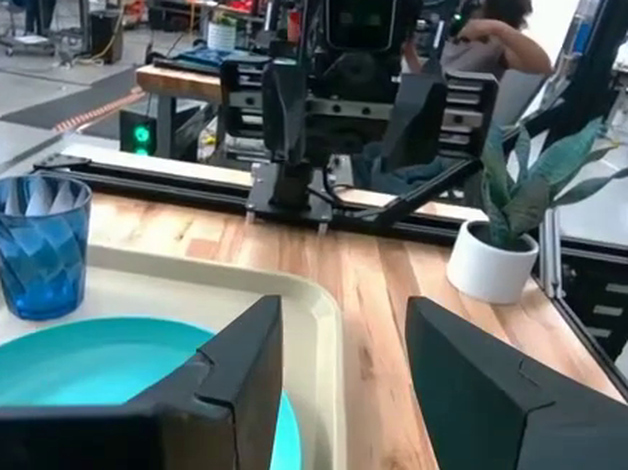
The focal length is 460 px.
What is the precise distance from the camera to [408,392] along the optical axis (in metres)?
0.424

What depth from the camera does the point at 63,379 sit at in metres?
0.354

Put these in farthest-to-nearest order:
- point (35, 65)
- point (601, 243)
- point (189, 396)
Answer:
point (35, 65)
point (601, 243)
point (189, 396)

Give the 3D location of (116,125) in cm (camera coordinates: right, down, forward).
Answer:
(-146.4, -81.7, 343.0)

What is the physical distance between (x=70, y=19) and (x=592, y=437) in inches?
234.96

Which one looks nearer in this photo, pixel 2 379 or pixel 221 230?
pixel 2 379

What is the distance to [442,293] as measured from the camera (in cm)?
58.6

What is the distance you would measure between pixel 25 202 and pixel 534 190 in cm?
52.9

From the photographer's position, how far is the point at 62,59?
15.999ft

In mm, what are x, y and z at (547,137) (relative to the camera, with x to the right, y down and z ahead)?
(316, -132, 625)

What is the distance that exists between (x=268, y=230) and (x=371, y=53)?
0.389m

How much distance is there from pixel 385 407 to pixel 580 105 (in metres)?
0.477

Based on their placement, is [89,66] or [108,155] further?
[89,66]

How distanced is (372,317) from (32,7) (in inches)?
223.18

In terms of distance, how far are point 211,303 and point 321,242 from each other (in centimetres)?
21.3

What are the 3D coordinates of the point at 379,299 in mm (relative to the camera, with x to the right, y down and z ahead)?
(78, 77, 552)

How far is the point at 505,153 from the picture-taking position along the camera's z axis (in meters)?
0.620

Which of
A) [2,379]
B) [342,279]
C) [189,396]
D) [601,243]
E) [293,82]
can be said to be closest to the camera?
[189,396]

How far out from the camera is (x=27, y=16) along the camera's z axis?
4759 mm

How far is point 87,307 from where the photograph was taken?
0.450 m

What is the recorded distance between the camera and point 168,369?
386 millimetres

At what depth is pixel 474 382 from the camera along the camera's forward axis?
71 millimetres
